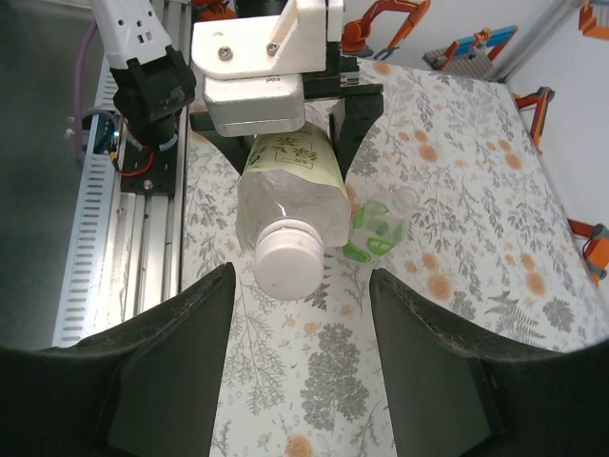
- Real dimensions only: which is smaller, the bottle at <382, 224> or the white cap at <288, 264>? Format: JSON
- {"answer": "white cap"}
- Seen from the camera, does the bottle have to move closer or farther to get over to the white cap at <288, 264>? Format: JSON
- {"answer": "closer"}
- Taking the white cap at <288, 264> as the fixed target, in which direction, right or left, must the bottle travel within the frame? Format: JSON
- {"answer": "left"}
